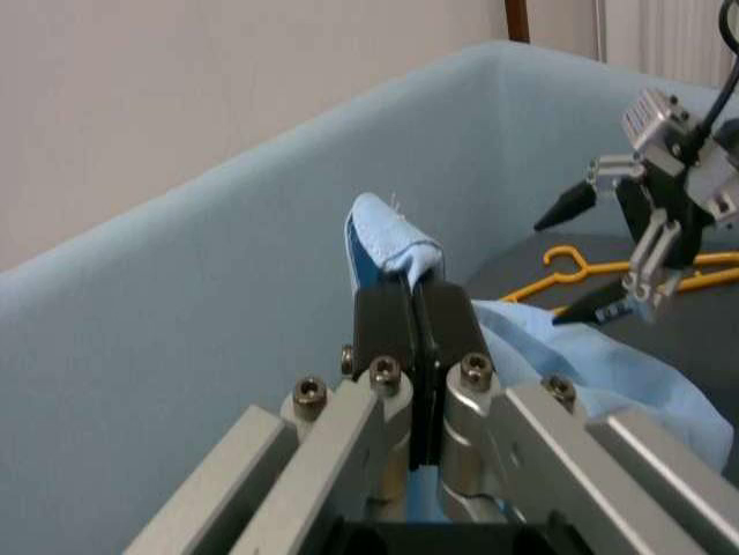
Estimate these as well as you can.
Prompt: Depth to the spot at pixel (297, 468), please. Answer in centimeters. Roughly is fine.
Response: 7

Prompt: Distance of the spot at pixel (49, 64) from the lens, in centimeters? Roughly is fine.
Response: 59

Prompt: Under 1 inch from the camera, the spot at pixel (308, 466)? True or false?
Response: false

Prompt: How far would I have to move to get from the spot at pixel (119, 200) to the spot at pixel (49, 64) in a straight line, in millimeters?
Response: 178

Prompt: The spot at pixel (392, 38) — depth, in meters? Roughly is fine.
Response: 0.84

